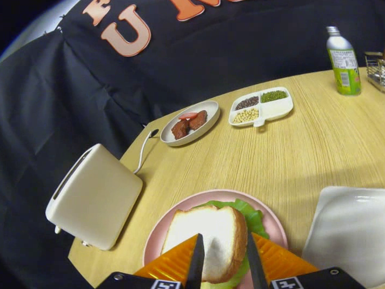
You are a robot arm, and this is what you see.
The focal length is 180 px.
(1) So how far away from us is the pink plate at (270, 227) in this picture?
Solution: Roughly 16.1 cm from the viewpoint.
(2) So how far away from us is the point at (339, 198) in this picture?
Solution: Roughly 14.2 cm from the viewpoint.
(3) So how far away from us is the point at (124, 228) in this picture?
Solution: Roughly 34.4 cm from the viewpoint.
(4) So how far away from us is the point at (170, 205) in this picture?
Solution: Roughly 32.0 cm from the viewpoint.
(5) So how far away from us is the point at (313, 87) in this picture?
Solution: Roughly 36.9 cm from the viewpoint.
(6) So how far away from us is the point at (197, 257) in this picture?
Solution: Roughly 9.7 cm from the viewpoint.
